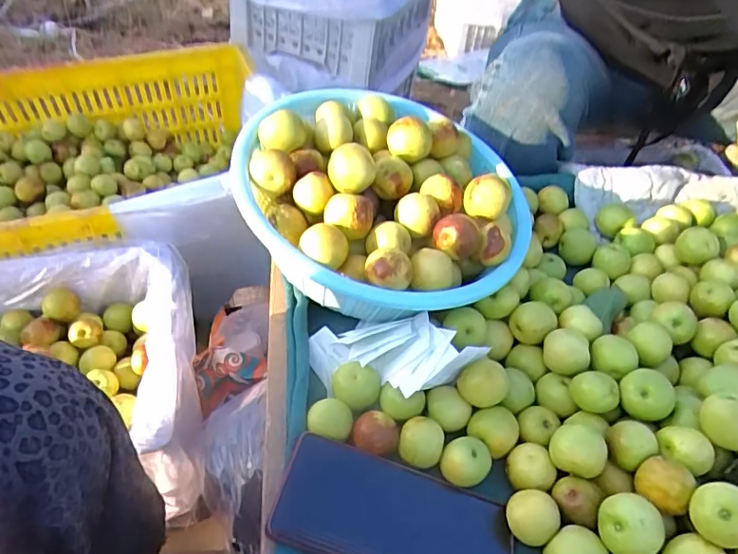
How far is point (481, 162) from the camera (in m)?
0.434
